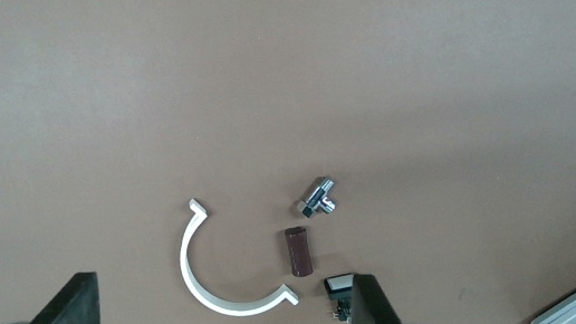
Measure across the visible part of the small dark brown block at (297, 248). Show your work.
True size ~ 6.7 cm
Edge pixels: (294, 227), (303, 276)
Size in the image = sqrt((303 - 294)**2 + (276 - 227)**2) = 50 px
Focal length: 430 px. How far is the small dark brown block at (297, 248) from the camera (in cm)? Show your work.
Depth = focal length * true size / size in the image = 430 * 6.7 / 50 = 57.6 cm
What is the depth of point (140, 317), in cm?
59.5
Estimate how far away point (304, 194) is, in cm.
59.5
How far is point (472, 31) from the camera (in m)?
0.59
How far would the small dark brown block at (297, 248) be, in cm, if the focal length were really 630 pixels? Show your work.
Depth = focal length * true size / size in the image = 630 * 6.7 / 50 = 84.4 cm
